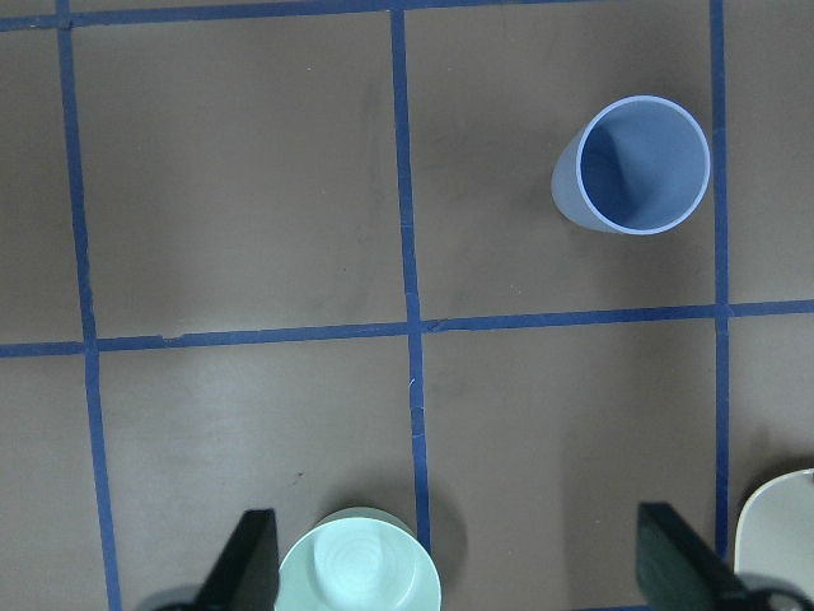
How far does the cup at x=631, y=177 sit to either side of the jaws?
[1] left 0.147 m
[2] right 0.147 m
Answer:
2
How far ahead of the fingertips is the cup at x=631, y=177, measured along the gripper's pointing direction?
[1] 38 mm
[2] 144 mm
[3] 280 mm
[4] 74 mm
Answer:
3
